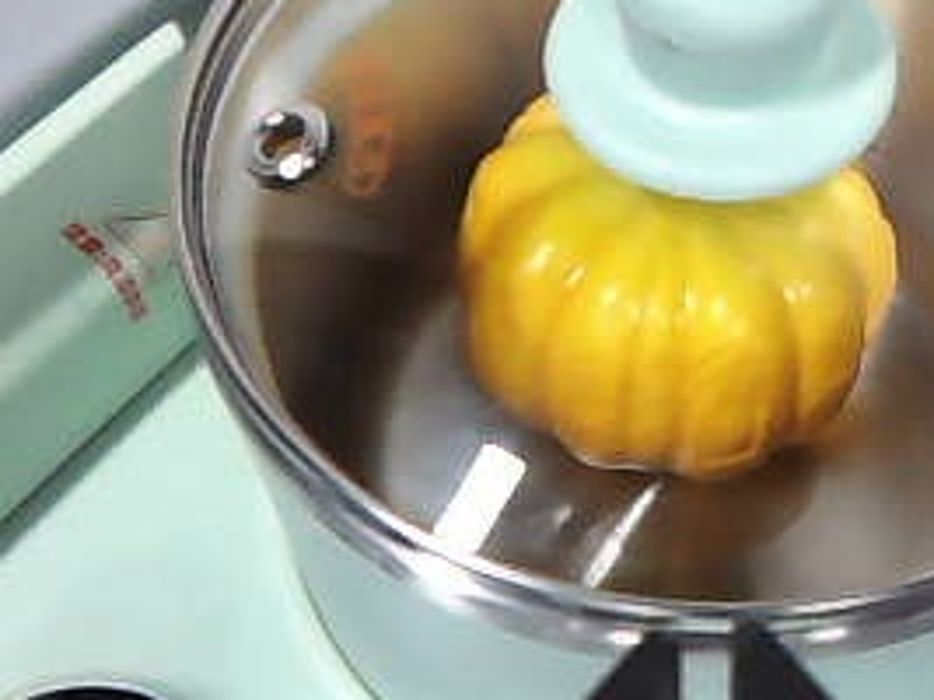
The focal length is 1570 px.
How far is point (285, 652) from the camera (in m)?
0.281
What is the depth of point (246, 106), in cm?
23.8
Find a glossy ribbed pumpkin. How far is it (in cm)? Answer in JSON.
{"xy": [676, 334], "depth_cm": 26.8}
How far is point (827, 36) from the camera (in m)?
0.208
